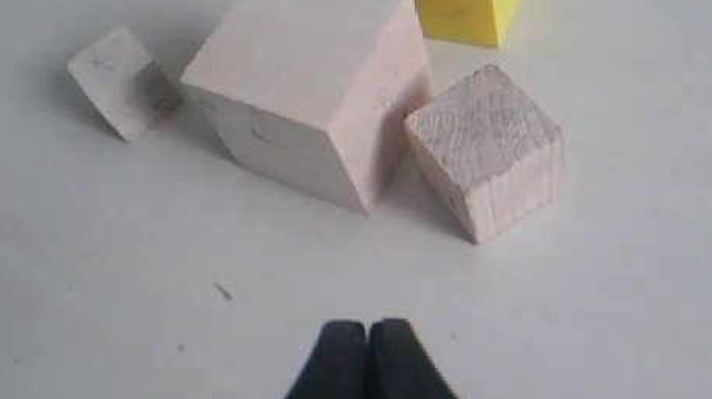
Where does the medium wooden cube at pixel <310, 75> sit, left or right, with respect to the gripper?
left

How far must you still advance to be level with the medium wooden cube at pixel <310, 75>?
21.9 centimetres

